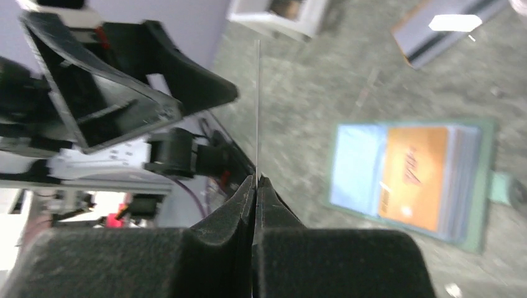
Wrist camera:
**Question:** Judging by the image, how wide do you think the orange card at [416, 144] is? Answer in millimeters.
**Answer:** roughly 51 millimeters

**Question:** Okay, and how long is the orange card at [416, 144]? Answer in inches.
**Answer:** Probably 3.3 inches.

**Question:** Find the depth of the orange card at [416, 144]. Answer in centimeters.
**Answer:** 23.7 centimeters or so.

